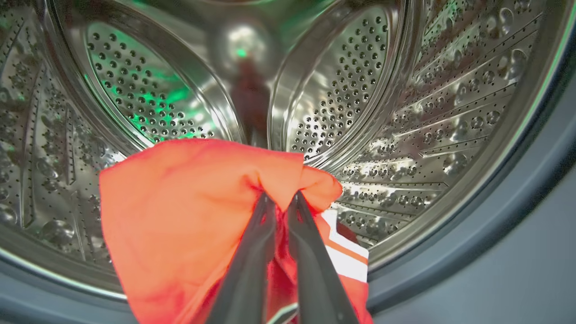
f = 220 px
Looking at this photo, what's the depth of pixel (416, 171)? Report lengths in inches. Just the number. 11.3
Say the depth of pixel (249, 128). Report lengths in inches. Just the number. 14.5
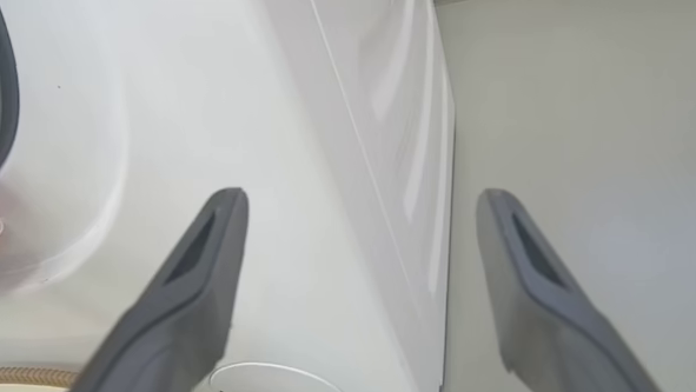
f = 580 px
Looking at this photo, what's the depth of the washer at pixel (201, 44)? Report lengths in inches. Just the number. 8.9
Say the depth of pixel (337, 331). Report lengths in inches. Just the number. 14.4
